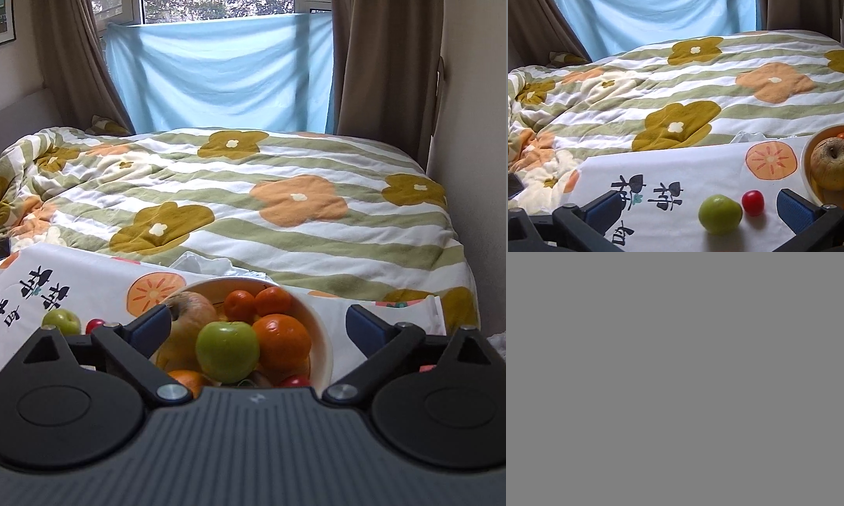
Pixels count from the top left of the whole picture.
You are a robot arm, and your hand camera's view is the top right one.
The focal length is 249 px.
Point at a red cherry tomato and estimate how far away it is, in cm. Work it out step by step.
Position in the image: (753, 202)
Edges: (751, 190), (755, 217)
Span in pixels = sqrt((755 - 751)**2 + (217 - 190)**2) = 27 px
Actual span ~ 3.7 cm
Depth = focal length * actual span / span in pixels = 249 * 3.7 / 27 = 34.1 cm
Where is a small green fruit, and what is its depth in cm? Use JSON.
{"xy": [720, 214], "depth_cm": 28.4}
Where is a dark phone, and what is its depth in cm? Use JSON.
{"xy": [511, 185], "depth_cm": 69.4}
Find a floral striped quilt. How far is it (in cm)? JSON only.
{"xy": [703, 92], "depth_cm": 90.1}
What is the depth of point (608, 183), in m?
0.400
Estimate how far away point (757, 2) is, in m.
1.369
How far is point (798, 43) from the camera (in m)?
1.107
